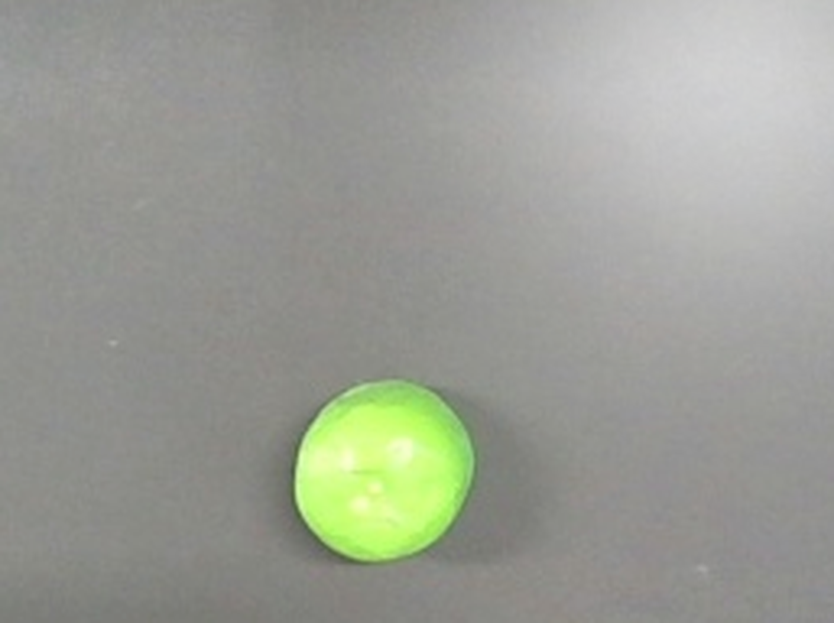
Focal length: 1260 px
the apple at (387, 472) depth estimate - 515mm
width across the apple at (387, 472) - 77mm
